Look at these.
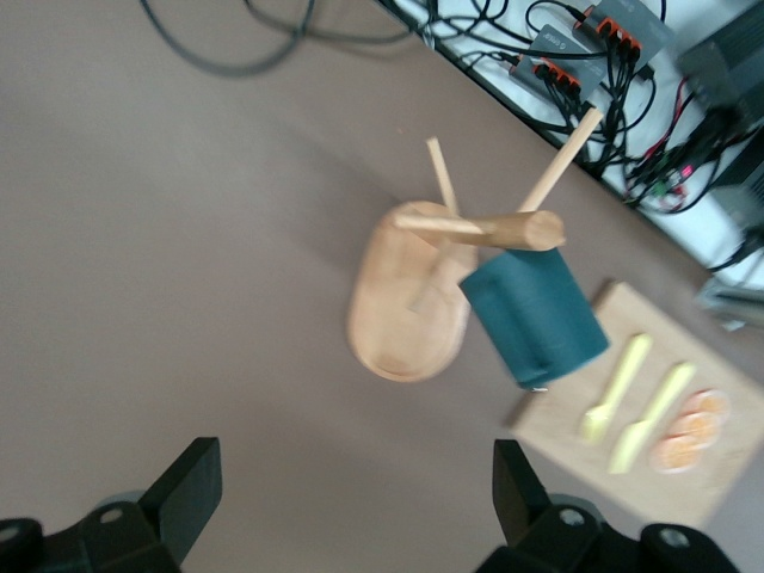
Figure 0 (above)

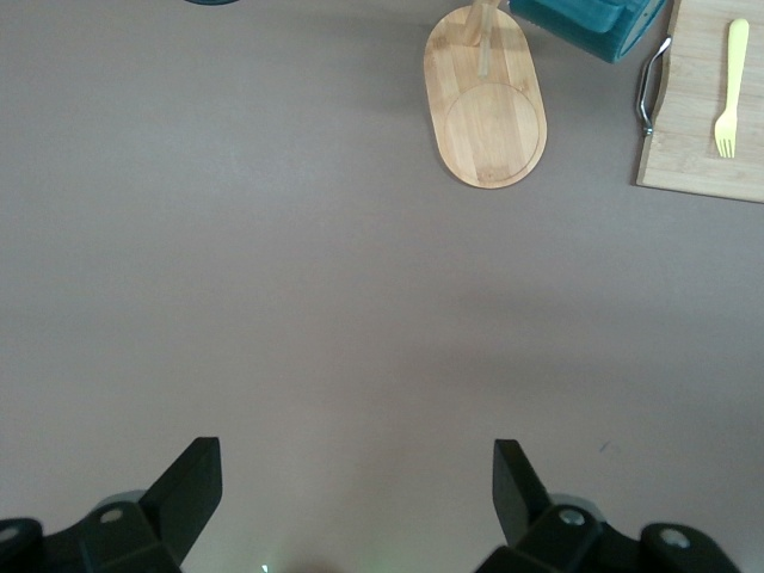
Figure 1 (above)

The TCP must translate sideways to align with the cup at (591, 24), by 157 mm right.
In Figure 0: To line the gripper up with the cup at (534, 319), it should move 110 mm right and 31 mm up.
